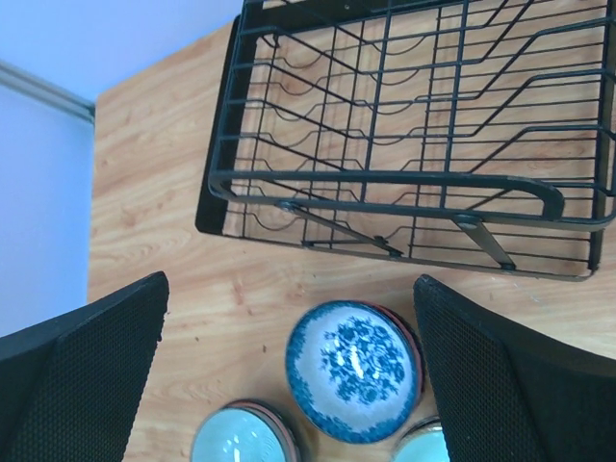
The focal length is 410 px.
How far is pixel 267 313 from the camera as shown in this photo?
51.1cm

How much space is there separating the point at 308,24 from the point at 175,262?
37.8cm

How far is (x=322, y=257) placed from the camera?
0.486 meters

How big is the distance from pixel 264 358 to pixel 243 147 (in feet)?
0.925

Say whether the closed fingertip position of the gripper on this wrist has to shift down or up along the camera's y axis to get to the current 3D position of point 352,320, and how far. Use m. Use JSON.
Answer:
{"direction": "down", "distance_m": 0.065}

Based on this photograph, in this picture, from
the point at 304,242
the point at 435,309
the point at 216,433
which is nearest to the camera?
the point at 435,309

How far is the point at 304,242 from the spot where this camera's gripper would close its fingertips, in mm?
348

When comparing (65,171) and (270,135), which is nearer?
(270,135)

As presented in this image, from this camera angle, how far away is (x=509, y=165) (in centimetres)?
40.3

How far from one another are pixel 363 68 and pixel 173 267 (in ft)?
1.240

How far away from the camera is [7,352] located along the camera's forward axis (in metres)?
0.078

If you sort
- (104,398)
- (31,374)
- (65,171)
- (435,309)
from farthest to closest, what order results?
1. (65,171)
2. (435,309)
3. (104,398)
4. (31,374)

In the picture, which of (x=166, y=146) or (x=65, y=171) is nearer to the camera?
(x=166, y=146)

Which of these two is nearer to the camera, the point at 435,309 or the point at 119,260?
the point at 435,309

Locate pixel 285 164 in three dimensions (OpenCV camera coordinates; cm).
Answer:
(-2.9, -8.7, 53.7)

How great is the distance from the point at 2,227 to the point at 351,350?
607 millimetres

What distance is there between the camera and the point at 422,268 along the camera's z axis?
429mm

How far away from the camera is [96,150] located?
75.5 centimetres

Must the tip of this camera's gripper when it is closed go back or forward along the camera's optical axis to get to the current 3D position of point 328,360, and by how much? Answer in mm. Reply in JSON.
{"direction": "forward", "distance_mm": 248}

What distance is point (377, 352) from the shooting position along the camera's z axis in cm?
38.1

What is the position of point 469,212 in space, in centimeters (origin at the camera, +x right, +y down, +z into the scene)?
(6.9, -0.8, 17.7)

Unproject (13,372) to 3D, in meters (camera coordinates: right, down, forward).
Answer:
(-0.052, 0.025, 0.072)

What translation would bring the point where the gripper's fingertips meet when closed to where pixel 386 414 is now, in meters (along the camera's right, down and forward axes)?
(0.073, 0.137, 0.202)

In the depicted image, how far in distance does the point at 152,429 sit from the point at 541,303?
20.18 inches

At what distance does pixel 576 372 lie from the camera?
6.5 cm

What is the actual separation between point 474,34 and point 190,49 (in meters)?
0.448

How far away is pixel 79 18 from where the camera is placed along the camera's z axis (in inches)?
24.11
